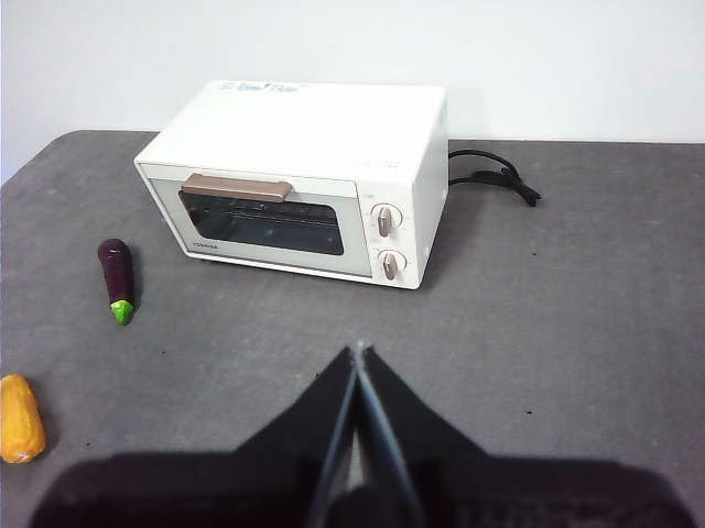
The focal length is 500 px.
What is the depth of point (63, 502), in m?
0.05
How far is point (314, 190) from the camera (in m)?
0.58
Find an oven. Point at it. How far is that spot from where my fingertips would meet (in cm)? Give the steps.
Where the fingertips would meet: at (365, 381), depth: about 12.3 cm
Oven: at (320, 132), depth: about 61.6 cm
Forward = object depth - fingertip depth = 61.6 - 12.3 = 49.3 cm
Right of the fingertips: about -5.2 cm
Down from the fingertips: about -19.1 cm
Straight-line distance = sqrt(forward^2 + right^2 + down^2) = sqrt(49.3^2 + (-5.2)^2 + (-19.1)^2) = 53.1 cm
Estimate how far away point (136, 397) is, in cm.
62.1
